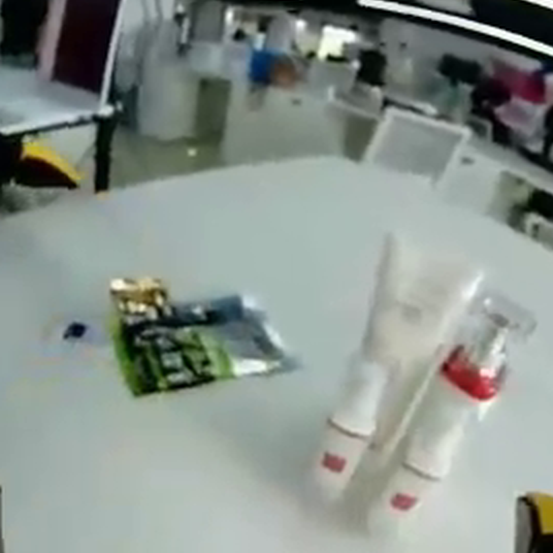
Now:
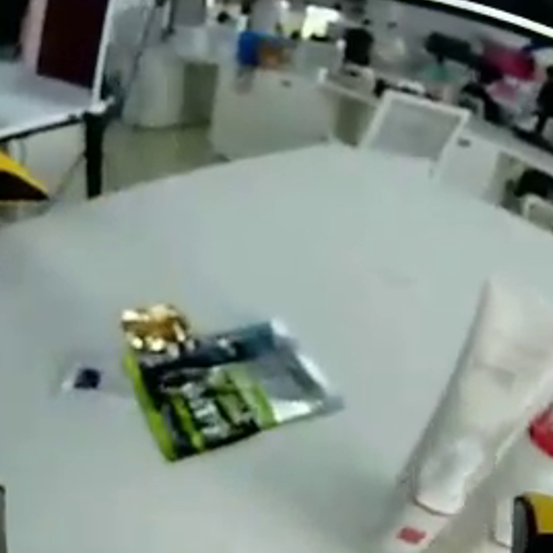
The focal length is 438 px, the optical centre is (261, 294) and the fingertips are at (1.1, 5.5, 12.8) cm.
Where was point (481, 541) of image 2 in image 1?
[398, 469]
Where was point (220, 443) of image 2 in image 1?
[182, 386]
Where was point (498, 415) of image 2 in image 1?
[410, 351]
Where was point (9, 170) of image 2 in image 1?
[41, 157]
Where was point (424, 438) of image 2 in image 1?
[353, 379]
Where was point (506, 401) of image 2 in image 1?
[416, 336]
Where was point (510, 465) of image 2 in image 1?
[428, 402]
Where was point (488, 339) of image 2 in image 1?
[396, 279]
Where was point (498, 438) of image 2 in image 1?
[415, 377]
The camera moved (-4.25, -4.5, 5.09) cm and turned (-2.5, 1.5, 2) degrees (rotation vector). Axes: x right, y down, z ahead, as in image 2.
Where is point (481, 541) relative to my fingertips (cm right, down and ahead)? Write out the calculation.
Same point in image 1: (398, 469)
Lens distortion: too large to triangulate
Depth by eye: about 18.8 cm
Right of the camera: about 11.9 cm
Down from the camera: about 13.4 cm
Offset = (right, down, depth) - fingertips = (11.9, 13.4, 18.8) - (1.1, 5.5, 12.8) = (10.8, 7.9, 6.0) cm
Between the fingers? no
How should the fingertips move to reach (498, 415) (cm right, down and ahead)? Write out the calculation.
Same point in image 1: (410, 351)
Lens distortion: too large to triangulate
Depth by eye: about 20.4 cm
Right of the camera: about 12.7 cm
Down from the camera: about 6.5 cm
Offset = (right, down, depth) - fingertips = (12.7, 6.5, 20.4) - (1.1, 5.5, 12.8) = (11.6, 1.0, 7.6) cm
Between the fingers? no
